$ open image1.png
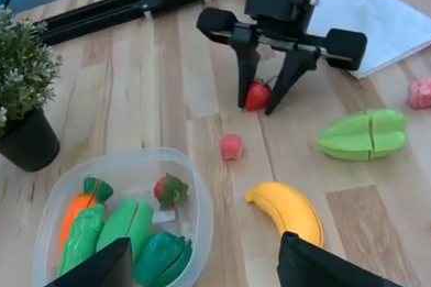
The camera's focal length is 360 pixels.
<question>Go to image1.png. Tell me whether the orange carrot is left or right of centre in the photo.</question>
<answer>left</answer>
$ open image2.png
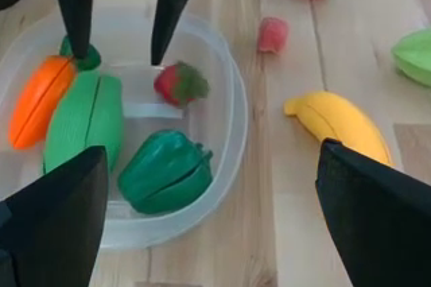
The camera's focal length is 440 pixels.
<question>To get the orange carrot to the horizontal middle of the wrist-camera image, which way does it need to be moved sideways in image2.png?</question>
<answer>right</answer>
